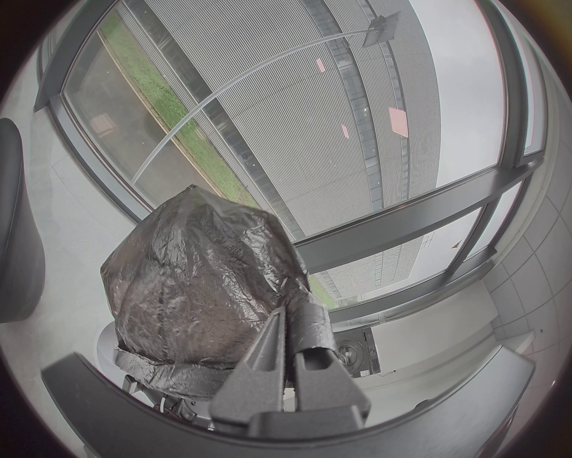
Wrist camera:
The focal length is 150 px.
farther target (the spot at pixel (316, 264), the spot at pixel (297, 130))	the spot at pixel (316, 264)
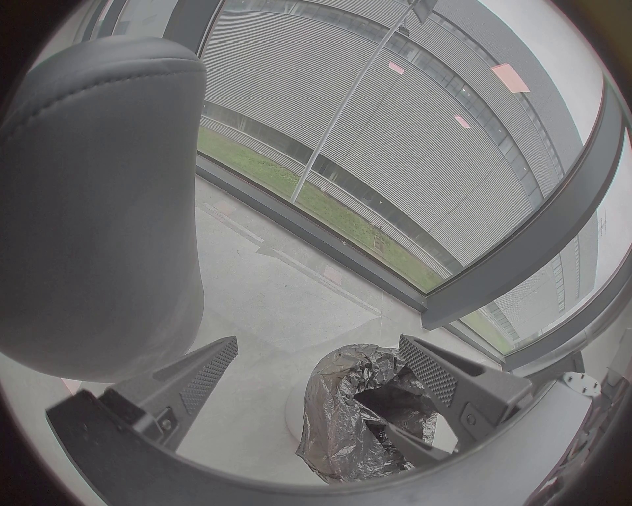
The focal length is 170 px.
farther target (the spot at pixel (238, 183), the spot at pixel (184, 252))	the spot at pixel (238, 183)
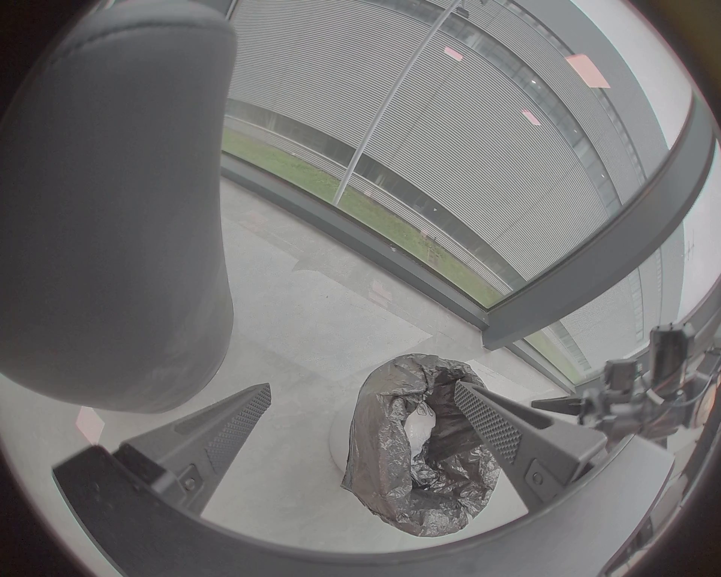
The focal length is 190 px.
farther target (the spot at pixel (380, 207), the spot at pixel (367, 148))	the spot at pixel (380, 207)
